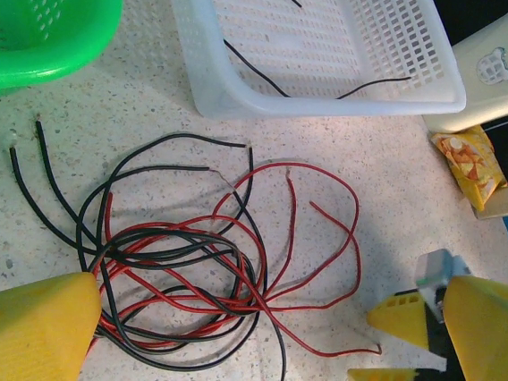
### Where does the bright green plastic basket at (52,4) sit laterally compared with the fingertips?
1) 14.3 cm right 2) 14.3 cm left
2) 14.3 cm left

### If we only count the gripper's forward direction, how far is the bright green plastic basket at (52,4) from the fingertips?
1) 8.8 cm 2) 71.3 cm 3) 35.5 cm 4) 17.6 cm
4) 17.6 cm

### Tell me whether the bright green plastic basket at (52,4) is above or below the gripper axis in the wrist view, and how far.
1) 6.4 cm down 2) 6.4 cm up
2) 6.4 cm up

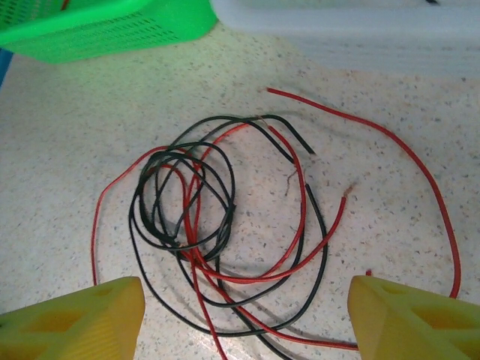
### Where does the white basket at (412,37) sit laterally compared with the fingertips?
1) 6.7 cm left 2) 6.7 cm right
2) 6.7 cm right

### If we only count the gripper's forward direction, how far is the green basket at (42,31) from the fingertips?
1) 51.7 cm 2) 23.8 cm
2) 23.8 cm

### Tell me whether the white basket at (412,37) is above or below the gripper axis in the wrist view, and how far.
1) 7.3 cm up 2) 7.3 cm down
1) 7.3 cm up

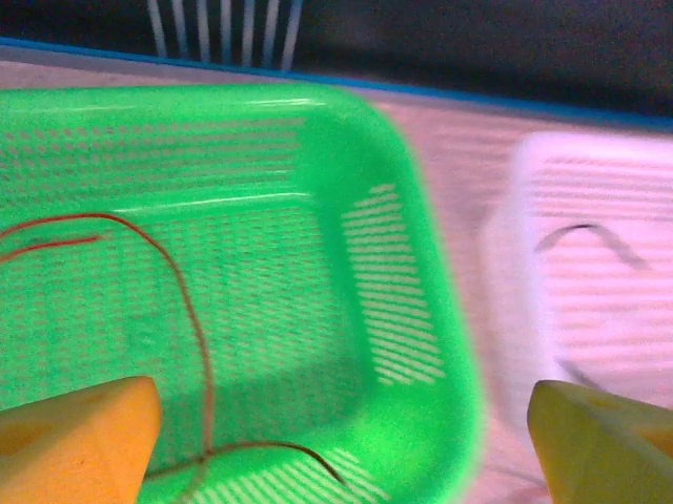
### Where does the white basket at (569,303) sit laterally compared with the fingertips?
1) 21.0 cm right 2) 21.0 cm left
1) 21.0 cm right

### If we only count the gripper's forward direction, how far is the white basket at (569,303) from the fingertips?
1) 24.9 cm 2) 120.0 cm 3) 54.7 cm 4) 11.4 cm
1) 24.9 cm

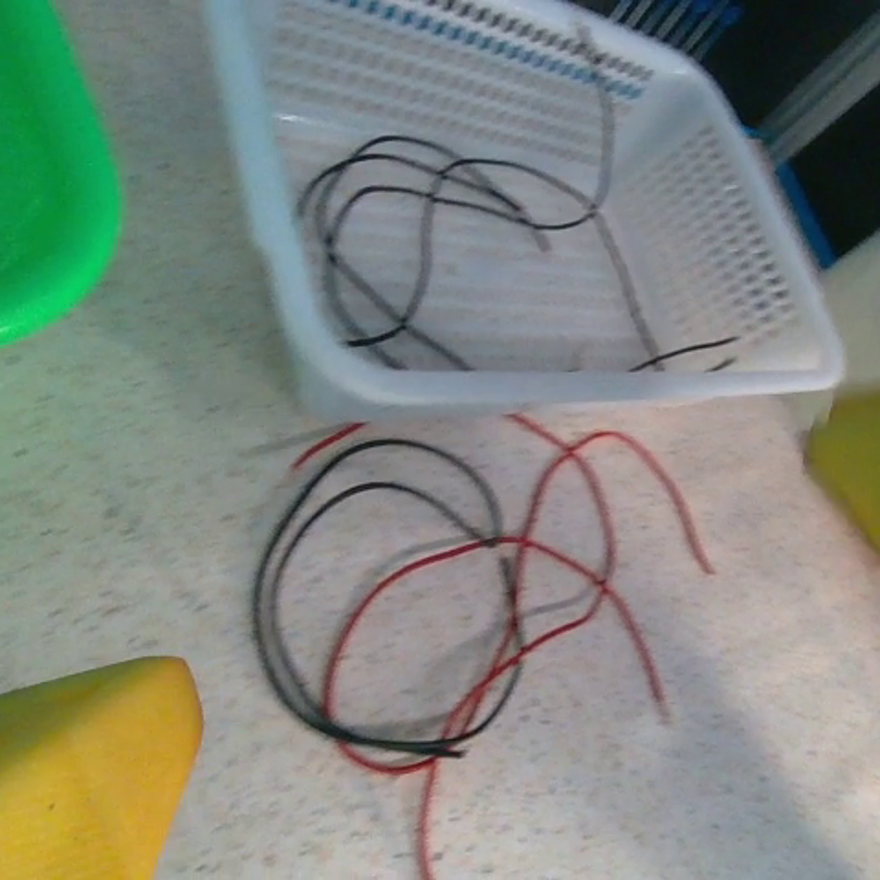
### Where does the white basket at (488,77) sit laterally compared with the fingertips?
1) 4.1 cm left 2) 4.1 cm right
1) 4.1 cm left

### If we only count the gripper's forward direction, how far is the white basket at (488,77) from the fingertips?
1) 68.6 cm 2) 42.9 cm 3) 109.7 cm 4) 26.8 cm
2) 42.9 cm

